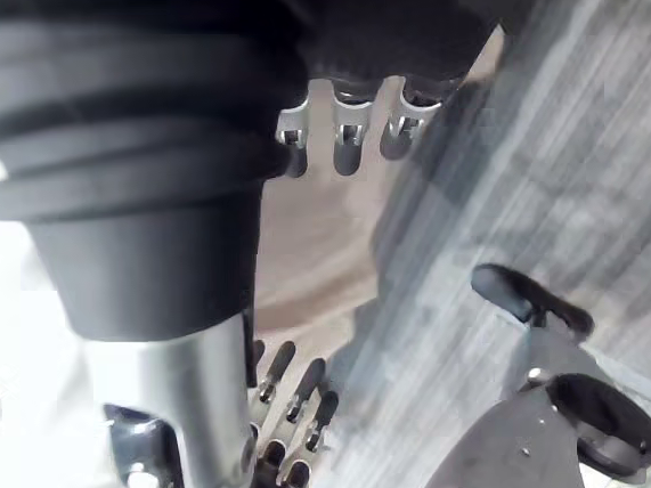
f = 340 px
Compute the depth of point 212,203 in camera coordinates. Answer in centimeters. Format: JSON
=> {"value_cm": 5.9}
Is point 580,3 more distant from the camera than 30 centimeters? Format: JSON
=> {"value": true}
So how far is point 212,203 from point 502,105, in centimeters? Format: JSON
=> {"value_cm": 63.6}
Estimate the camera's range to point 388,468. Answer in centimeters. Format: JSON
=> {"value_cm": 81.3}
